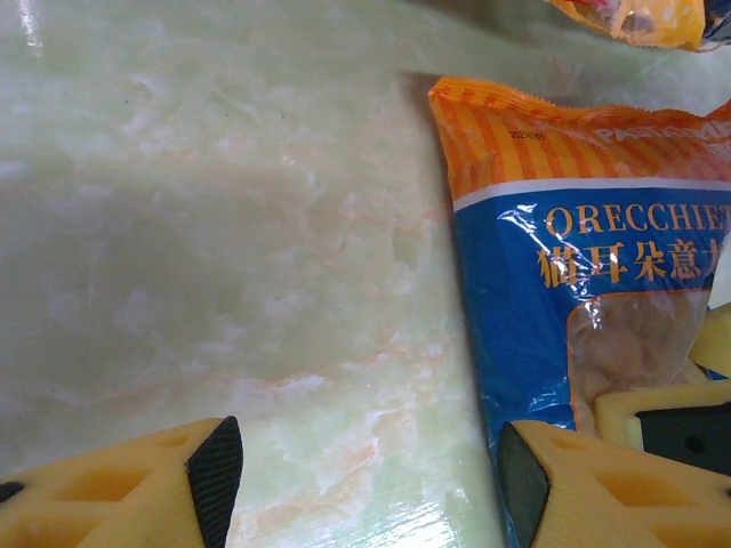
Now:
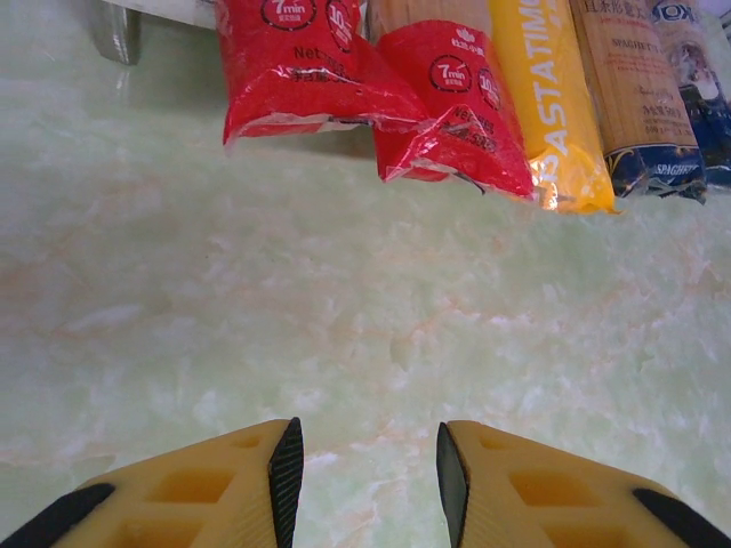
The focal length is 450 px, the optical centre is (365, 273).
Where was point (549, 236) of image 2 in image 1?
hidden
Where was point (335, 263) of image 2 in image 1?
[316, 124]
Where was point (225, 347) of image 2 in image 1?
[159, 231]
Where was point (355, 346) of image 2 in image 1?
[346, 236]
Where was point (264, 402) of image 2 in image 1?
[219, 307]
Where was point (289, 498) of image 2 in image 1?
on the gripper
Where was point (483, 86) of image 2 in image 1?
out of view
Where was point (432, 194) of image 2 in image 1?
[444, 46]
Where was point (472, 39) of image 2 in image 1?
out of view
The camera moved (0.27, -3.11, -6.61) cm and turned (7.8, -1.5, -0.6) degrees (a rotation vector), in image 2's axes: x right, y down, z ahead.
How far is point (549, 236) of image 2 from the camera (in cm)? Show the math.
Same point in image 1: hidden, so can't triangulate
Depth by eye ≈ 35.7 cm
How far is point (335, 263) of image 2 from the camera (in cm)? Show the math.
Same point in image 1: (316, 124)
Lens distortion: small
With the camera's turn undone = (316, 124) rotated by (-7.8, 1.5, 0.6) degrees = (331, 189)
Parallax in y = 189 − 263 = -74 px
Pixels from centre = 189 − 273 = -84 px
Depth = (focal length × move down − pixels from centre × move ahead) ÷ parallax = (450 × (-3.11) − (-84) × (-6.61)) ÷ (-74) = (-1399.5 − 555.24) ÷ (-74) = -1954.74 ÷ (-74) = 26.4 cm
